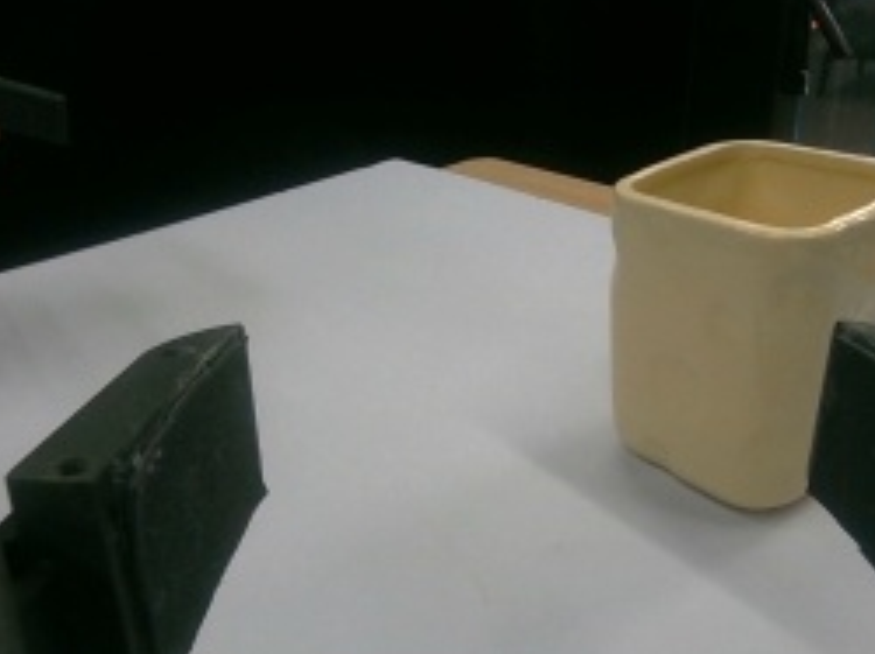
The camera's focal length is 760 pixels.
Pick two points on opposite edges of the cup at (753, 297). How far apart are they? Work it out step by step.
Actual size ≈ 13.6 cm
Endpoints: (720, 502), (779, 146)
Size in the image = √((779 - 720)² + (502 - 146)²) = 361 px
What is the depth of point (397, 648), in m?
0.240
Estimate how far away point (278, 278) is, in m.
0.512
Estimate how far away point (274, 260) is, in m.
0.542
